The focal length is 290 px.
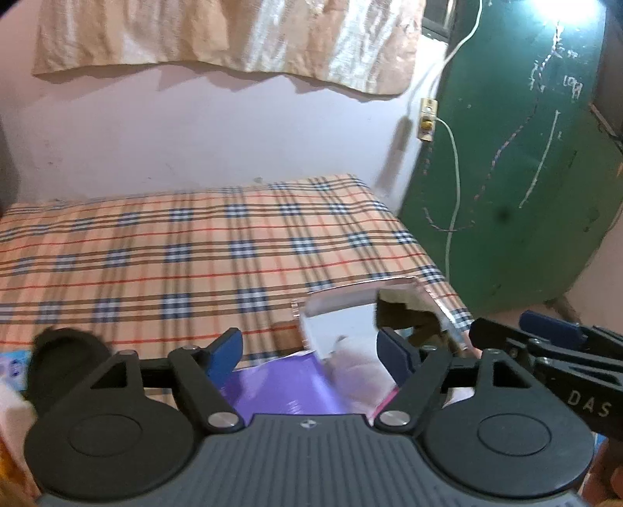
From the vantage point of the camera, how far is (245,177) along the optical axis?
3.220ft

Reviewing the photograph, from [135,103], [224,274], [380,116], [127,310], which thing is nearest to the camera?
[127,310]

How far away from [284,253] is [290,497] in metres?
0.408

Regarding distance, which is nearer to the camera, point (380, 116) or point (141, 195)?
point (141, 195)

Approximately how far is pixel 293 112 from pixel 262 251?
64.9 centimetres

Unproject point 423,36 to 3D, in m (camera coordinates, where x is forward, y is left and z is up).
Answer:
(0.748, -0.404, 0.837)

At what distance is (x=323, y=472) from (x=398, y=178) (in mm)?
1242

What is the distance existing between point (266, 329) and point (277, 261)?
0.122 meters

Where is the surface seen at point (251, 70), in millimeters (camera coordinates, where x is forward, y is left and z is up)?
(701, 176, 581)

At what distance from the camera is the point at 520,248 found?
669mm

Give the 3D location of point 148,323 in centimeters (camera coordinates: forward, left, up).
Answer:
(30.6, 19.5, -6.6)

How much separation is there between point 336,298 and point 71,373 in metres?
0.299

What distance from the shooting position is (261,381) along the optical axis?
211 millimetres

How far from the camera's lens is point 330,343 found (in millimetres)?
333

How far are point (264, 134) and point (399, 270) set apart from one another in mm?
693

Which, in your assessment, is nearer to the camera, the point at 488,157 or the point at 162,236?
the point at 162,236

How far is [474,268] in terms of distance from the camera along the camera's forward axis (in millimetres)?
845

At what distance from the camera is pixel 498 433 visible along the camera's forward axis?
0.157ft

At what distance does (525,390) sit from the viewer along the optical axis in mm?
59

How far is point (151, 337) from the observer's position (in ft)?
0.962

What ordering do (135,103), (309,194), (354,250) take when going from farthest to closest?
(135,103) → (309,194) → (354,250)

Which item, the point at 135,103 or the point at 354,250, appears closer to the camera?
the point at 354,250

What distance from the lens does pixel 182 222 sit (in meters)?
0.447
